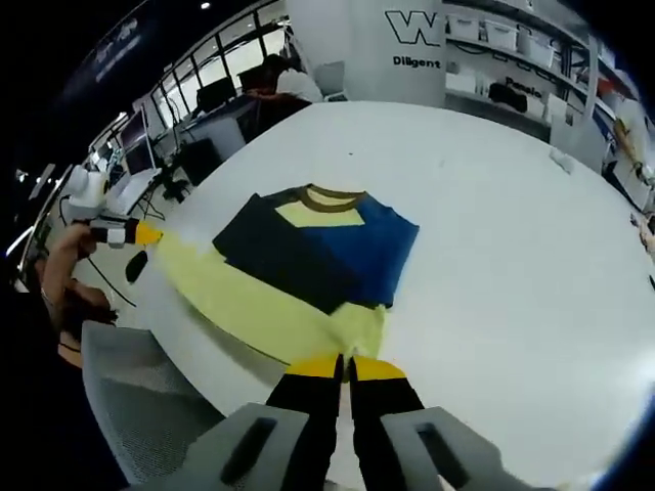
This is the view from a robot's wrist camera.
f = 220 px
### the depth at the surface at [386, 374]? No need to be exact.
Looks like 9 cm.

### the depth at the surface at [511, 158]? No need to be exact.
Looks like 45 cm.

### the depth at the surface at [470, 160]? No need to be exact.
Looks like 45 cm.

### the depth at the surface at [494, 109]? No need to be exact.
Looks like 143 cm.

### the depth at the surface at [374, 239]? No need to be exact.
Looks like 33 cm.

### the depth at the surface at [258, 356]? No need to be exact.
Looks like 25 cm.

